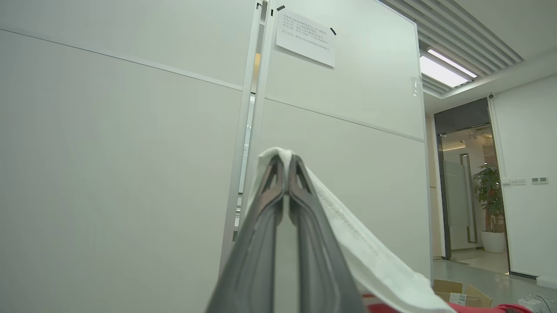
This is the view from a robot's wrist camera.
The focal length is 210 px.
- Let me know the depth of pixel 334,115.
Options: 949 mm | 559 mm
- 949 mm
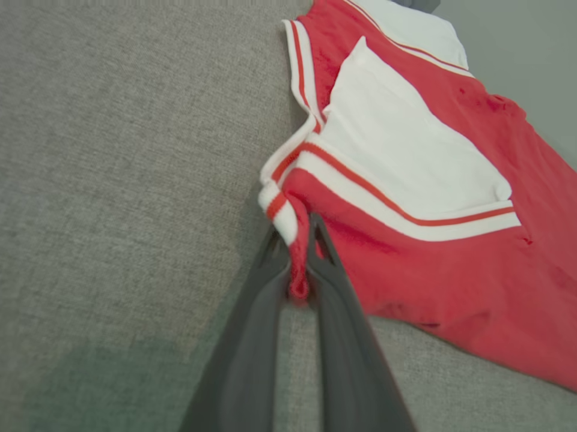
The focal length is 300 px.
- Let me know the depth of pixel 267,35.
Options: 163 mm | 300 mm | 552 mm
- 163 mm
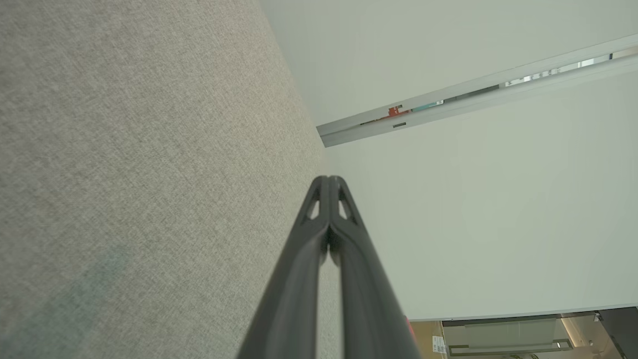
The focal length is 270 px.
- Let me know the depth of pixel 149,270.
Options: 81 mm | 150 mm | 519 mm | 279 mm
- 150 mm
